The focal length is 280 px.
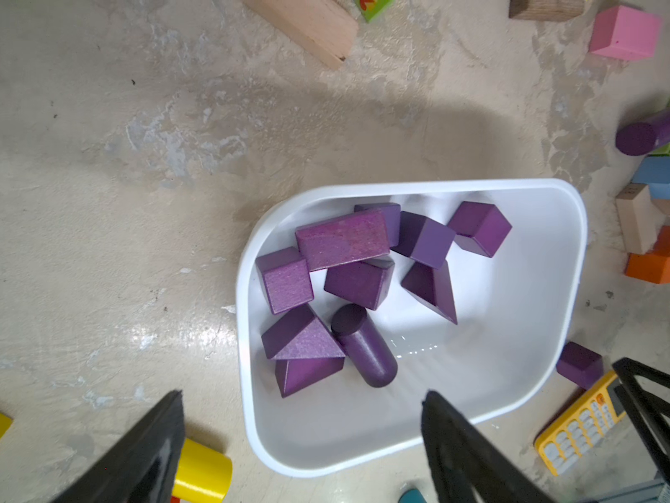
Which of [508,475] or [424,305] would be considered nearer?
[508,475]

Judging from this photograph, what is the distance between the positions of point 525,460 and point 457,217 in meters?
0.344

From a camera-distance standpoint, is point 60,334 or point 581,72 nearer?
point 60,334

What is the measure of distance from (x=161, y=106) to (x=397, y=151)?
16.0 centimetres

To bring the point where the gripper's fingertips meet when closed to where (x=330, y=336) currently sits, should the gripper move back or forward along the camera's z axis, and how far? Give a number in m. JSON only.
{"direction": "forward", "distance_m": 0.097}

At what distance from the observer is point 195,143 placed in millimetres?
161

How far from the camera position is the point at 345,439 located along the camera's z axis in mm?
200

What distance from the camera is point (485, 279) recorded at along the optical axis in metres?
0.281

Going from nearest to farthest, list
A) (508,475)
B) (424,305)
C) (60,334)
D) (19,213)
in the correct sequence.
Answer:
(508,475) → (19,213) → (60,334) → (424,305)

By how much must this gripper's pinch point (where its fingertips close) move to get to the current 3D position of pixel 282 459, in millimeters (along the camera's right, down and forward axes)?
(-21, 68, 72)

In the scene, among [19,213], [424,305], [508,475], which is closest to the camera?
[508,475]

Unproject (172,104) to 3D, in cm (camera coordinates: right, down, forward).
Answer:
(-9.5, -8.0, 15.2)

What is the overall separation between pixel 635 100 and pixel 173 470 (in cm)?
44.6

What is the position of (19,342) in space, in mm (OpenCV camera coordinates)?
(-188, 51, 148)

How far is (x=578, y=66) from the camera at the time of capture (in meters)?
0.263

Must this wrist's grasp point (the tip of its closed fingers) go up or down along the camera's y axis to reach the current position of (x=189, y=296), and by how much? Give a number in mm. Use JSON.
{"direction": "up", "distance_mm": 20}

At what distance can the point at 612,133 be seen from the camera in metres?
0.300

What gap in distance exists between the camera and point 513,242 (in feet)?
0.847

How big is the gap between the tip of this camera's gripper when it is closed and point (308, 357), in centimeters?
9.7

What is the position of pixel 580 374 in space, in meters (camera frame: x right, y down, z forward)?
(0.274, 0.130, 0.356)

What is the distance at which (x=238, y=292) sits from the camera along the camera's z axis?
12.7cm

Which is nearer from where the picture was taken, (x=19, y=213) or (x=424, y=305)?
(x=19, y=213)

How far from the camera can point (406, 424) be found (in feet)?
0.716

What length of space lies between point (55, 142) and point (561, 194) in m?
0.304

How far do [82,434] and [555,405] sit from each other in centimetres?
48.9

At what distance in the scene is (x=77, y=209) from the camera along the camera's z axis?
145mm

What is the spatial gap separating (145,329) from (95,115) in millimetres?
124
